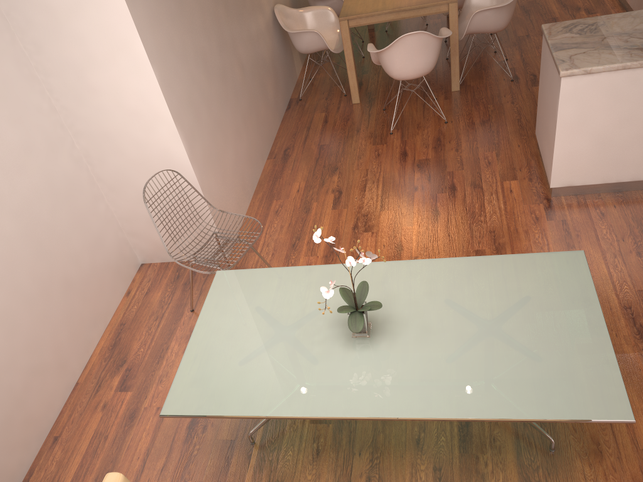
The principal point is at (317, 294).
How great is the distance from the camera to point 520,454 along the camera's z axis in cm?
254

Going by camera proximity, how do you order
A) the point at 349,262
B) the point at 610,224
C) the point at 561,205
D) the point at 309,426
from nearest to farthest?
the point at 349,262, the point at 309,426, the point at 610,224, the point at 561,205

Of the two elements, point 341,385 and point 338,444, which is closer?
point 341,385

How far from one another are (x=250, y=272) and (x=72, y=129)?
5.10 ft

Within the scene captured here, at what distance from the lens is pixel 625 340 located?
287 cm

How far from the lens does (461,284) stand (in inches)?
103

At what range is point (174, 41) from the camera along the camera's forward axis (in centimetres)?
338

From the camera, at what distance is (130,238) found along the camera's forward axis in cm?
405

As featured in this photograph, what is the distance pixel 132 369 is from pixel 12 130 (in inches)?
59.4

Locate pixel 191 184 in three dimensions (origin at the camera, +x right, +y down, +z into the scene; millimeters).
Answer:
(-786, -689, 3452)

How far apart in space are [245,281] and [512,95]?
3390mm

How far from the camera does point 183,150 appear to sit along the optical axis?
11.3ft

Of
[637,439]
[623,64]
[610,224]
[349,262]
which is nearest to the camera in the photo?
[349,262]

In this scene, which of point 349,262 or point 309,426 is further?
point 309,426

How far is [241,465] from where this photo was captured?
9.14 feet

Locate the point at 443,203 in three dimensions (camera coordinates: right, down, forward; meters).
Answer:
(0.92, -0.67, 4.02)

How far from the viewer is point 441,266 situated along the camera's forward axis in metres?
2.72

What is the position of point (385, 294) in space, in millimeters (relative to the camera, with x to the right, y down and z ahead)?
(325, -4, 2662)

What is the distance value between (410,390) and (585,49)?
250 centimetres

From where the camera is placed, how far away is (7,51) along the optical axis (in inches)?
119

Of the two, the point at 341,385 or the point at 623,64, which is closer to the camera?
the point at 341,385

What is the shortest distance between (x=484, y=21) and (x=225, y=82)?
237cm

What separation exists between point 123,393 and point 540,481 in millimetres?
2313
